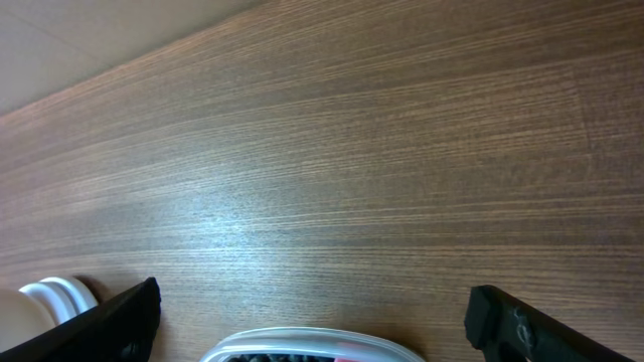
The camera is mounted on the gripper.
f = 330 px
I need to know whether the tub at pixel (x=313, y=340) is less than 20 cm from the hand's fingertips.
yes
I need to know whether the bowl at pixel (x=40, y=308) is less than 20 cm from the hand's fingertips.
no
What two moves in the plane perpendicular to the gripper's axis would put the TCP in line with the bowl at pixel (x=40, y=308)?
27.6 cm left / 17.7 cm down
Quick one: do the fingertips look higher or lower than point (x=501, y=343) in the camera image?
higher
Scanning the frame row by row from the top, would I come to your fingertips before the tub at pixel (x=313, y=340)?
yes
